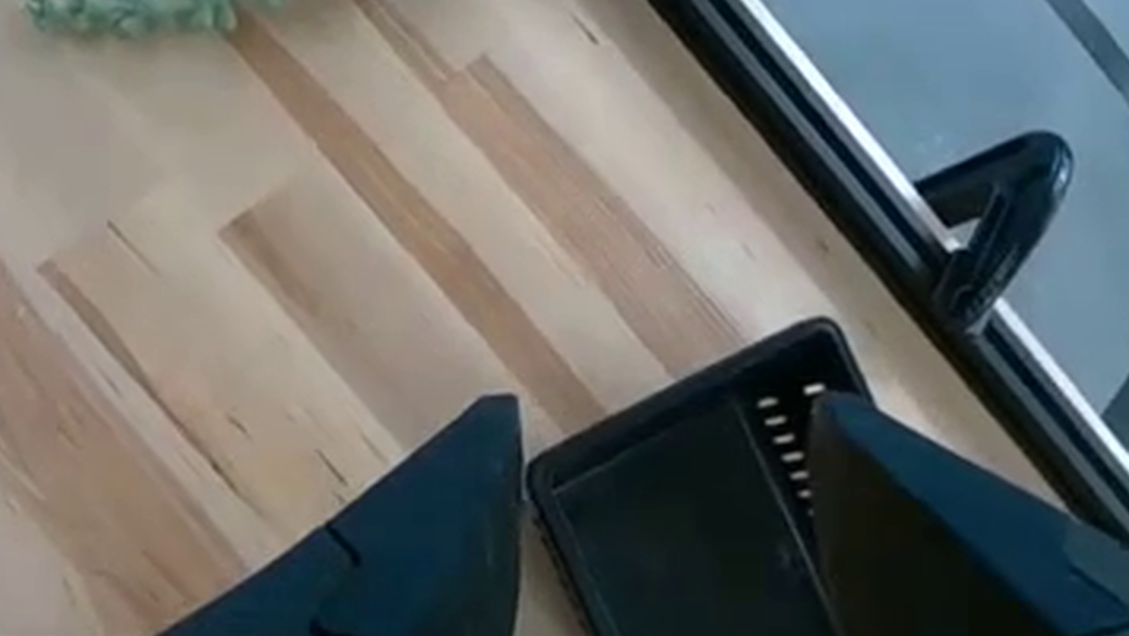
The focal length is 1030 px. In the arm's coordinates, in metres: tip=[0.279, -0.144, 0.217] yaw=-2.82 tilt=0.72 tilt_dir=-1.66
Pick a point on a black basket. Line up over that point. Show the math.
Black basket: at (706, 577)
Where the gripper would land: (366, 525)
Offset right in the picture ≈ 0.119 m
Offset up in the picture ≈ -0.015 m
Picture right, in the arm's axes = (cos(yaw), sin(yaw)) = (cos(-2.82), sin(-2.82)) = (-0.949, -0.316)
Picture up, in the arm's axes = (-sin(yaw), cos(yaw)) = (0.316, -0.949)
Move = offset right · picture right + offset up · picture up = 0.119 · (-0.949, -0.316) + (-0.015) · (0.316, -0.949) = (-0.118, -0.023) m
Goal = tip + move = (0.279, -0.144) + (-0.118, -0.023) = (0.161, -0.167) m
Length of the move = √((-0.118)² + (-0.023)²) = 0.120 m
Lined up to begin with (within 0.02 m)? 0.120 ≥ 0.02, so no
